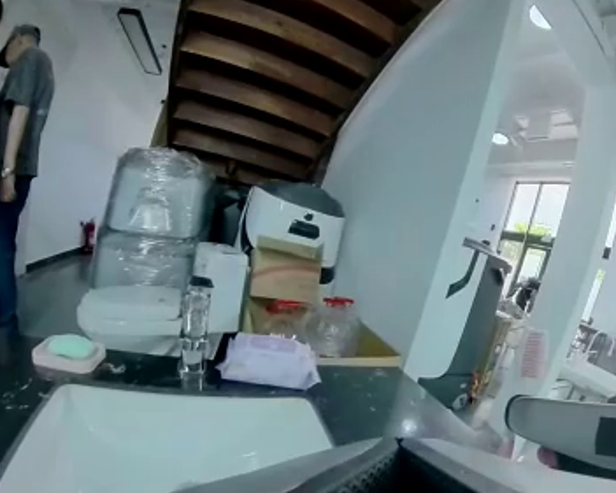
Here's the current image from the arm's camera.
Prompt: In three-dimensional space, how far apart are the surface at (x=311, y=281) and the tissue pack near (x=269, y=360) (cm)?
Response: 80.1

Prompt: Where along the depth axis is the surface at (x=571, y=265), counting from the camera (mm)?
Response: 982

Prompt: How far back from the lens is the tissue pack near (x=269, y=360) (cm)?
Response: 47.2

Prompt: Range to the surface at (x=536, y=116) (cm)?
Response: 357.1

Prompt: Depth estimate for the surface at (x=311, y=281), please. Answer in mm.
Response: 1267

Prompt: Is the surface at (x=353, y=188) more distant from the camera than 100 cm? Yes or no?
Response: Yes

